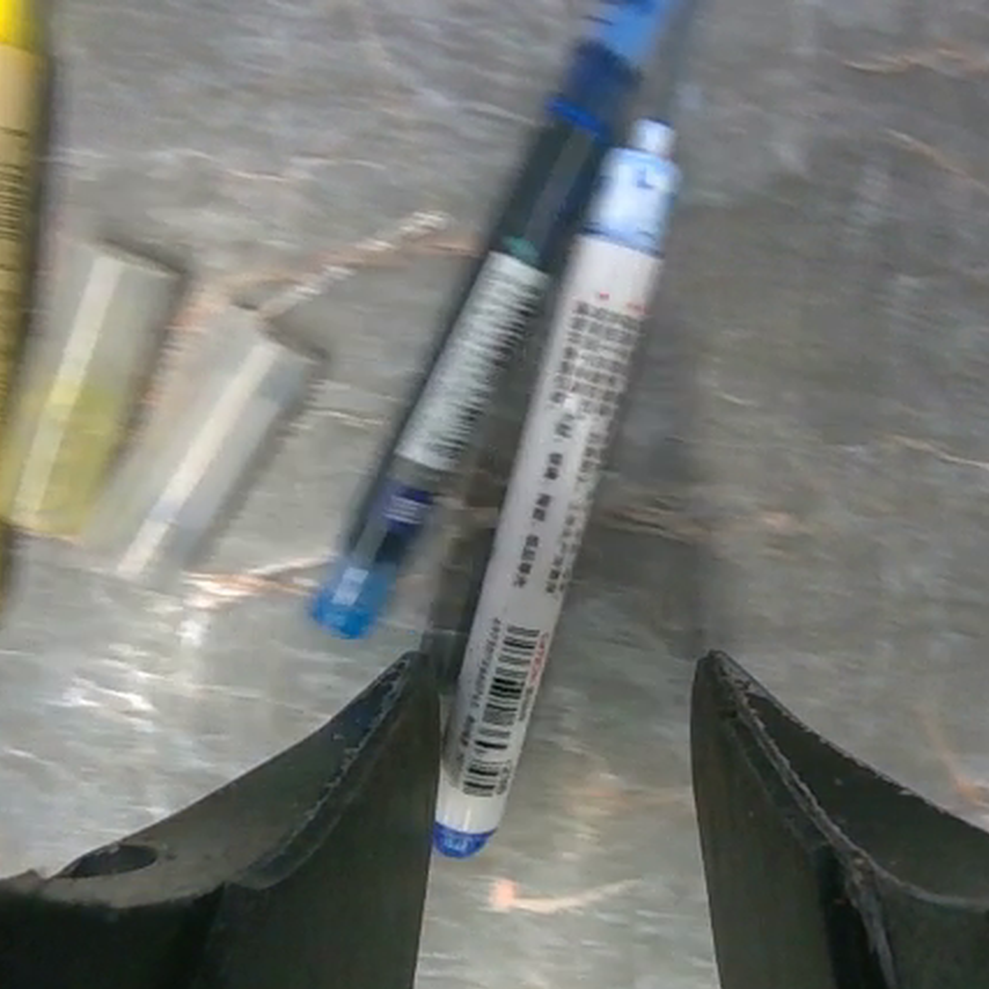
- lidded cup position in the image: no lidded cup in view
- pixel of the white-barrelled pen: 568,429
